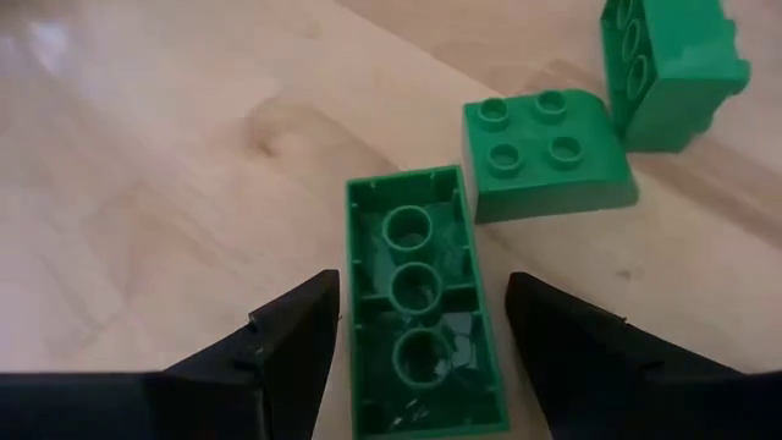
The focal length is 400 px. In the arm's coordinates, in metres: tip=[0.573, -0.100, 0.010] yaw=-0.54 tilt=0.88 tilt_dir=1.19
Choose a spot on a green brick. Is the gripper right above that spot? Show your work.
Green brick: at (677, 69)
Going straight down, the gripper lands at: (430, 292)
Error right in the image ≈ 0.068 m
Error up in the image ≈ 0.044 m
Image right, in the arm's axes = (cos(yaw), sin(yaw)) = (cos(-0.54), sin(-0.54)) = (0.858, -0.514)
Image up, in the arm's axes = (-sin(yaw), cos(yaw)) = (0.514, 0.858)
Move = error right × image right + error up × image up = 0.068 × (0.858, -0.514) + 0.044 × (0.514, 0.858) = (0.081, 0.003) m
Target = tip + move = (0.573, -0.100) + (0.081, 0.003) = (0.654, -0.097) m
Distance to move = √(0.081² + 0.003²) = 0.081 m
Lined up (within 0.02 m)? 0.081 ≥ 0.02, so no
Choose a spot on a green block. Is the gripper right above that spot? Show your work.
Green block: at (406, 285)
Going straight down, the gripper lands at: (430, 292)
Error right in the image ≈ -0.005 m
Error up in the image ≈ -0.004 m
Image right, in the arm's axes = (cos(yaw), sin(yaw)) = (cos(-0.54), sin(-0.54)) = (0.858, -0.514)
Image up, in the arm's axes = (-sin(yaw), cos(yaw)) = (0.514, 0.858)
Move = error right × image right + error up × image up = -0.005 × (0.858, -0.514) + (-0.004) × (0.514, 0.858) = (-0.006, -0.001) m
Target = tip + move = (0.573, -0.100) + (-0.006, -0.001) = (0.567, -0.101) m
Distance to move = √((-0.006)² + (-0.001)²) = 0.006 m
Lined up (within 0.02 m)? 0.006 < 0.02, so yes
